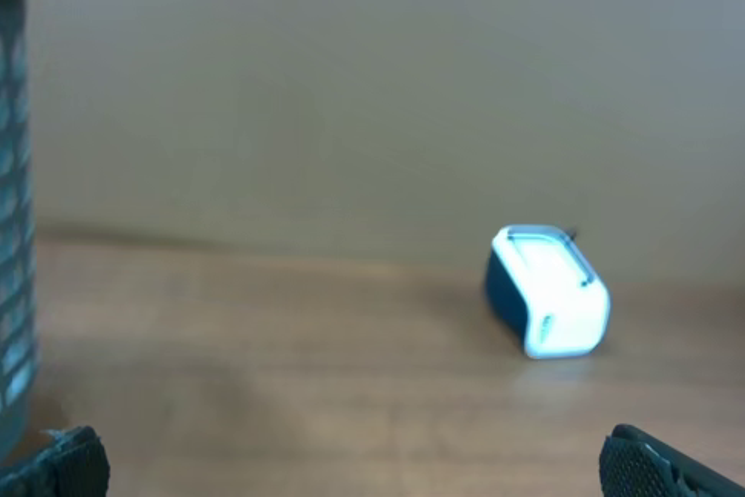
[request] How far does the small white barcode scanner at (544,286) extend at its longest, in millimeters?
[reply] It's 149 millimeters long.
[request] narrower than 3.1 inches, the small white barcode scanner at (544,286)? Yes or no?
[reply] No.
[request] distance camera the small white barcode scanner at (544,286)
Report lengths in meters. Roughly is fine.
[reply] Looks like 0.47 meters.
